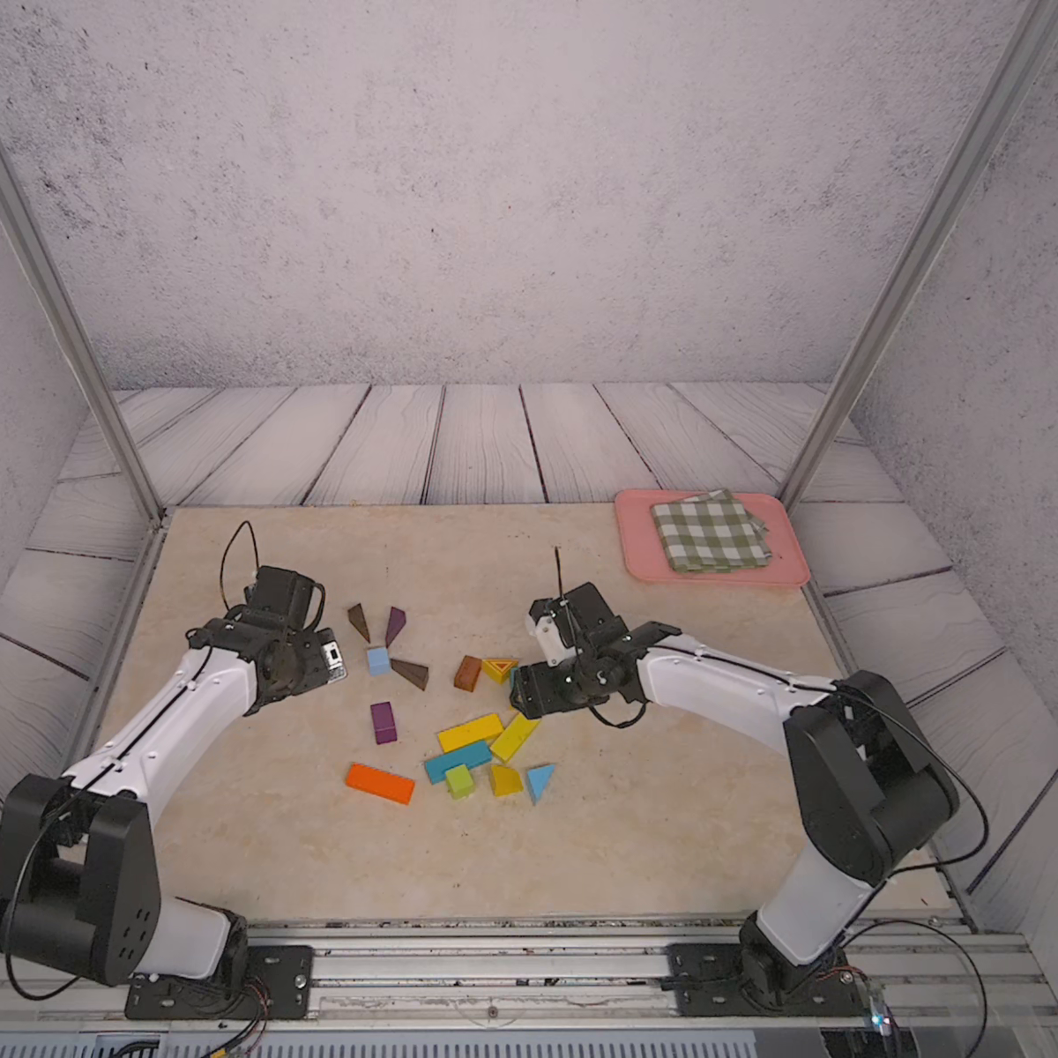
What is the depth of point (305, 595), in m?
0.728
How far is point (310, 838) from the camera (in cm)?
85.8
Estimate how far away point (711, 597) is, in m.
1.107
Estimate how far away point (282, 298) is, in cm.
97.0
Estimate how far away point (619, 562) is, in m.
1.147
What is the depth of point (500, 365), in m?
1.059
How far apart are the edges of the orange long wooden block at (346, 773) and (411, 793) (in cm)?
9.3
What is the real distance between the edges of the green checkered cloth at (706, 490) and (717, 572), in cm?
17.1
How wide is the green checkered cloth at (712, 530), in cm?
19.2
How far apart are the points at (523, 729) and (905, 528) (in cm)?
62.0
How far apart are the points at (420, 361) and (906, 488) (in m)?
0.738
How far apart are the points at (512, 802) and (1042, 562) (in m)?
0.672
